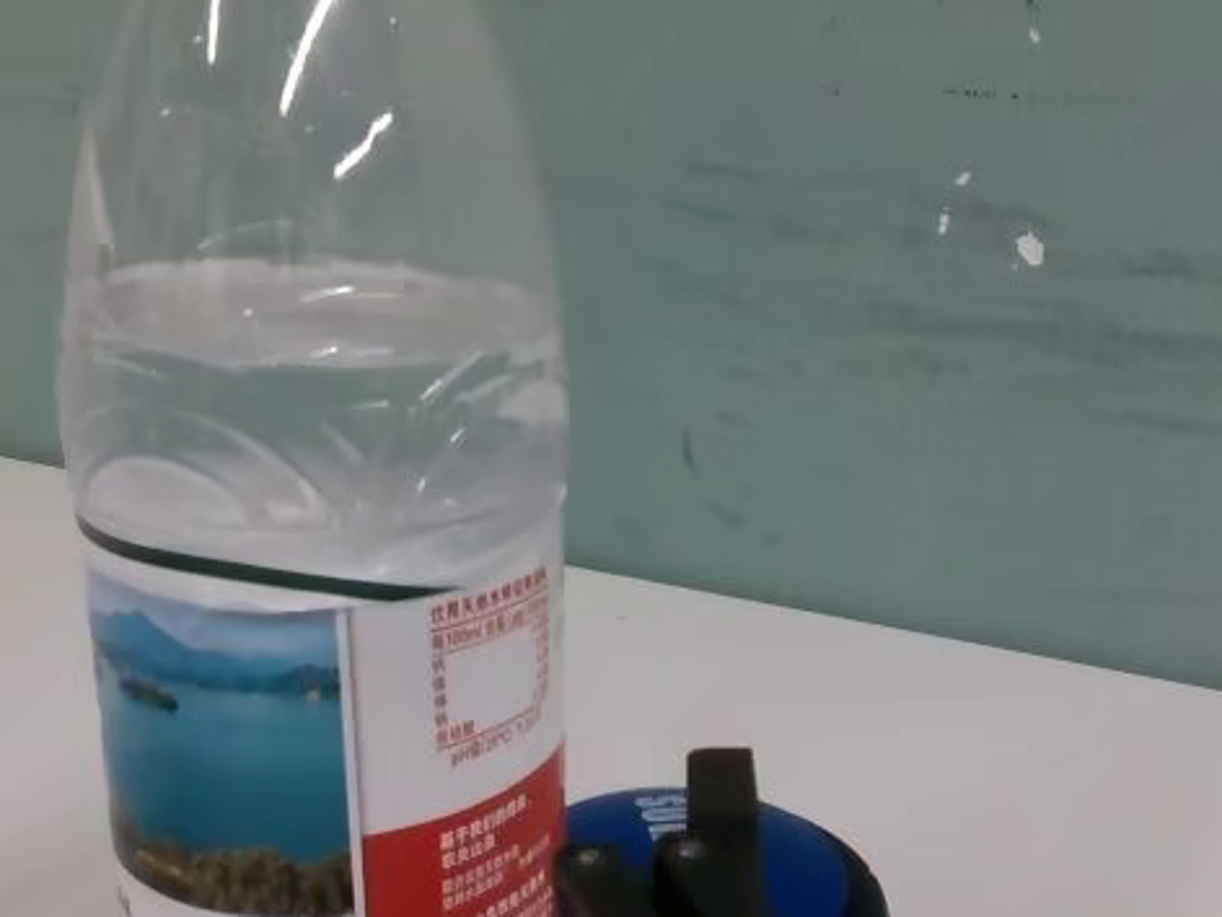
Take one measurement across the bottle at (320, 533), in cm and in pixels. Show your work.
Physical span ~ 5.7 cm
Opposite edges: (87, 535), (558, 532)
Apparent span = sqrt((558 - 87)**2 + (535 - 532)**2) = 471 px
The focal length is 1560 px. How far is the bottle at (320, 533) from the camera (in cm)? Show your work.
Distance from the camera = focal length * physical span / apparent span = 1560 * 5.7 / 471 = 18.9 cm
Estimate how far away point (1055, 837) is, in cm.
38.6
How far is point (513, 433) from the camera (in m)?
0.191
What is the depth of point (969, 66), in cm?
44.5
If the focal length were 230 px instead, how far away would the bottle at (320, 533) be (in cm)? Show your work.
Distance from the camera = focal length * physical span / apparent span = 230 * 5.7 / 471 = 2.8 cm
